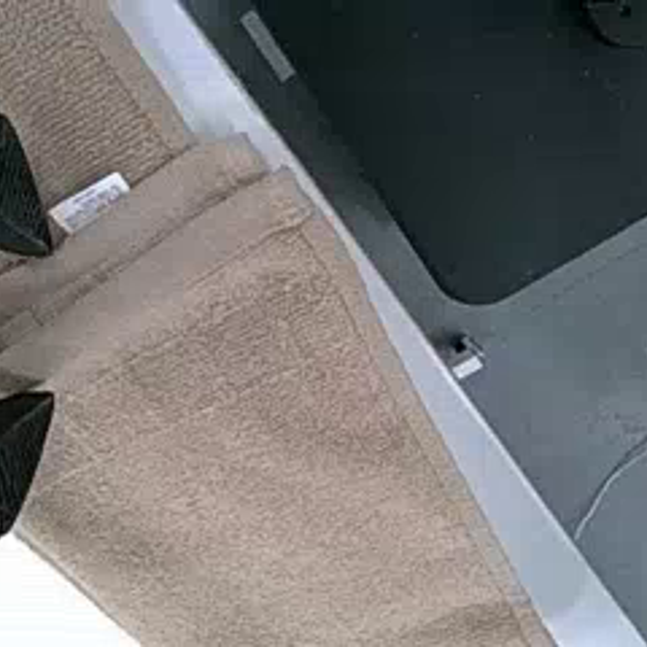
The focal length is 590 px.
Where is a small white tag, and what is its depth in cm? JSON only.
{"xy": [79, 208], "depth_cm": 19.0}
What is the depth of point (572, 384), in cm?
118.8
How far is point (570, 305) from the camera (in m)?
1.112
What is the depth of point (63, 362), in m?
0.202
